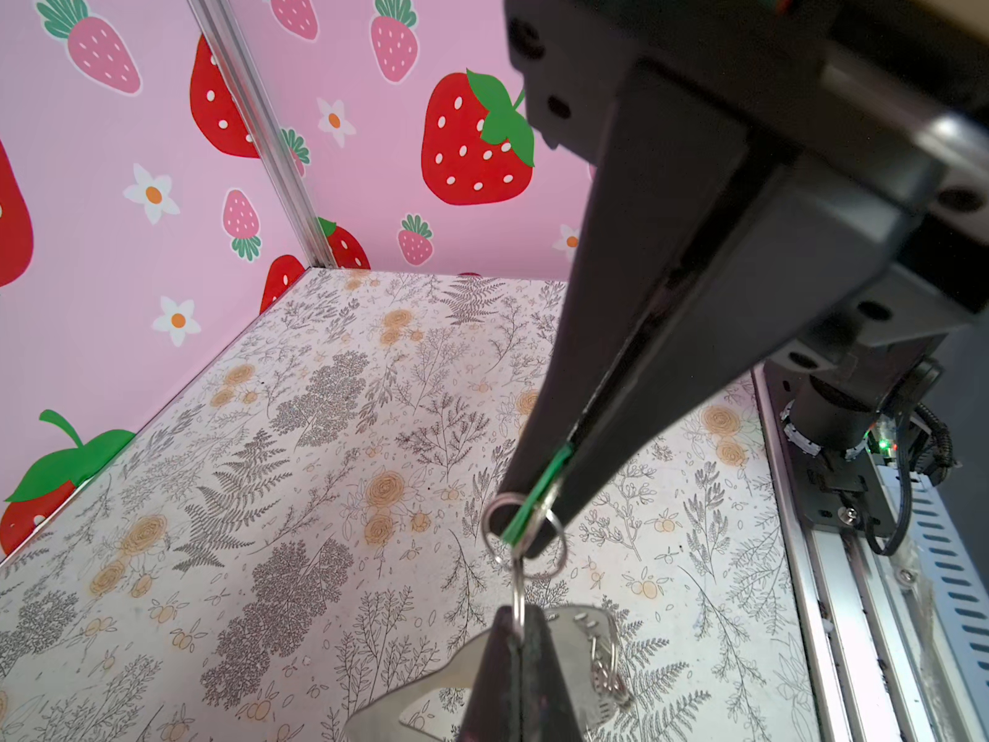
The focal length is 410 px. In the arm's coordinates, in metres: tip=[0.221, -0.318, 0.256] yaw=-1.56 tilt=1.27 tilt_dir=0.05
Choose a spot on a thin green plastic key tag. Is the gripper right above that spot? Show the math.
Thin green plastic key tag: at (546, 481)
Going straight down, the gripper lands: below the picture
Gap right in the picture ~ 0.010 m
Gap up in the picture ~ 0.013 m
Picture right, in the arm's axes = (cos(yaw), sin(yaw)) = (cos(-1.56), sin(-1.56)) = (0.011, -1.000)
Picture up, in the arm's axes = (-sin(yaw), cos(yaw)) = (1.000, 0.011)
Move = gap right * picture right + gap up * picture up = 0.010 * (0.011, -1.000) + 0.013 * (1.000, 0.011) = (0.013, -0.010) m
New position = tip + move = (0.221, -0.318) + (0.013, -0.010) = (0.234, -0.328) m
Length of the move = sqrt(0.013**2 + (-0.010)**2) = 0.016 m
Lined up (within 0.02 m)? 0.016 < 0.02, so yes
